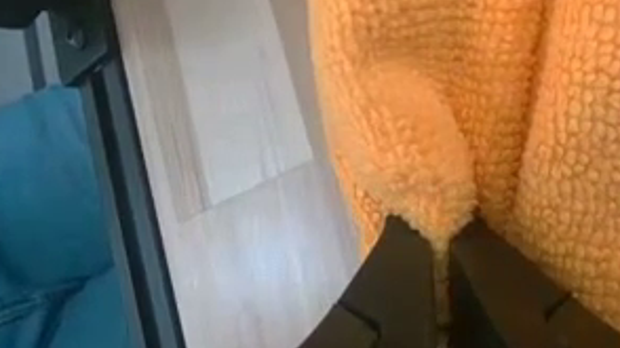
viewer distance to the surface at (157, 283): 6.9 inches
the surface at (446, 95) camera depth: 4.1 inches
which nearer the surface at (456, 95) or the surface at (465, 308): The surface at (465, 308)
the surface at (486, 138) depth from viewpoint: 4.1 inches
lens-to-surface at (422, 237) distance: 3.8 inches
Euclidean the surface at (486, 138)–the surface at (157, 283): 4.0 inches
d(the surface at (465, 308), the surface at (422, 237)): 0.7 inches
